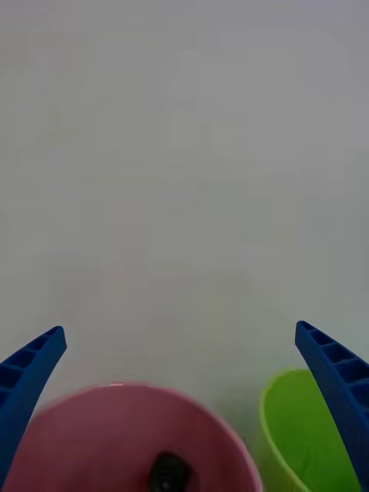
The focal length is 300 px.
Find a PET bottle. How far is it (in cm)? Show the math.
Pixel: (171, 472)
Edges: (150, 472), (190, 472)
Size in pixels = 190 − 150 = 40 px
Physical size ≈ 3.3 cm
Distance = focal length × physical size / size in pixels = 300 × 3.3 / 40 = 24.8 cm
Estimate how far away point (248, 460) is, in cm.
20.0
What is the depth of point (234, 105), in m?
0.282
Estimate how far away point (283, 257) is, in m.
0.330
